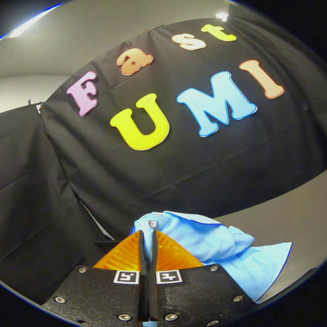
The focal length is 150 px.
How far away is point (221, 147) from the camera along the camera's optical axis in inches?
29.21

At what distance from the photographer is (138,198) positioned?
2.890 ft

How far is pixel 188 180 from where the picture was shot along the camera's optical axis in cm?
82.5

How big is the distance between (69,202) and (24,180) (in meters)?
0.355

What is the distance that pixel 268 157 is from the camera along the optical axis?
67.5 centimetres

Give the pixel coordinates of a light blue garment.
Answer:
(215, 247)

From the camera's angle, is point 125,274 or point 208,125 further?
point 208,125

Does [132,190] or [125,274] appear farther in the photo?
[132,190]

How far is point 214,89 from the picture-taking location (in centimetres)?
65.7

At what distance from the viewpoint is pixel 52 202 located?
70.0 centimetres

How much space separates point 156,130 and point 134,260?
2.549ft

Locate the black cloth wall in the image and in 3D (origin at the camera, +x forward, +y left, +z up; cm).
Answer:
[174,172], at (83.0, -6.3, -5.9)

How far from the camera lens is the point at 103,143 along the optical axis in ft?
2.783

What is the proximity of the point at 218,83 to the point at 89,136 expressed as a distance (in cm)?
83.7

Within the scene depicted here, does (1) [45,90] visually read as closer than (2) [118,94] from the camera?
No

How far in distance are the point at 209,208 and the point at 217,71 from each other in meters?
0.916

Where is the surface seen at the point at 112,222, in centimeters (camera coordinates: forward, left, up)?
(87.9, 33.6, -45.0)

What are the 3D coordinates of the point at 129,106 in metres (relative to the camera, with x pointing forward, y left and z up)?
(0.800, 0.192, 0.386)

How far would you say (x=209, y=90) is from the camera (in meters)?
0.671
